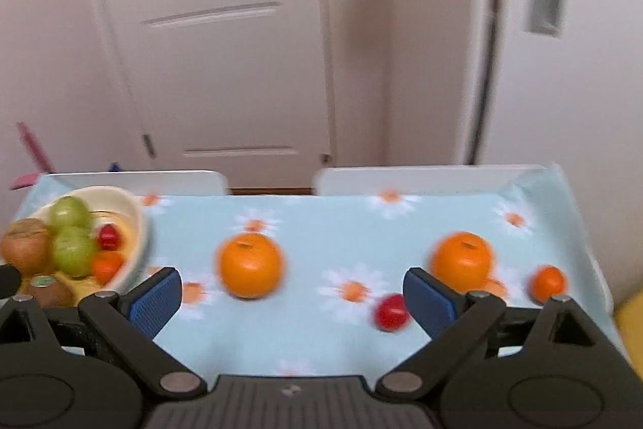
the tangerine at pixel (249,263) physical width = 0.058 meters
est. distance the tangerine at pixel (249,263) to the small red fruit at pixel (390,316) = 0.124 meters
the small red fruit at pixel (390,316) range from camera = 0.281 meters
